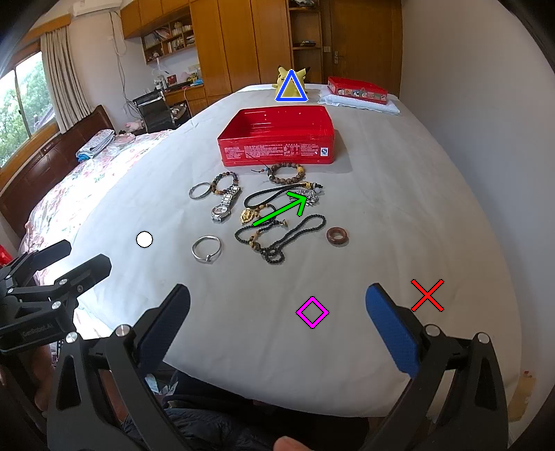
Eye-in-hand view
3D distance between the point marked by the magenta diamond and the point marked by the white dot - 30.2 cm
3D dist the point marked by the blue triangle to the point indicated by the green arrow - 66.3 cm
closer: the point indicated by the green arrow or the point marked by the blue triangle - The point indicated by the green arrow
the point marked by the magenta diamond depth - 22.5 cm
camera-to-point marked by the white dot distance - 32.2 cm
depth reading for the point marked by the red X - 21.7 cm
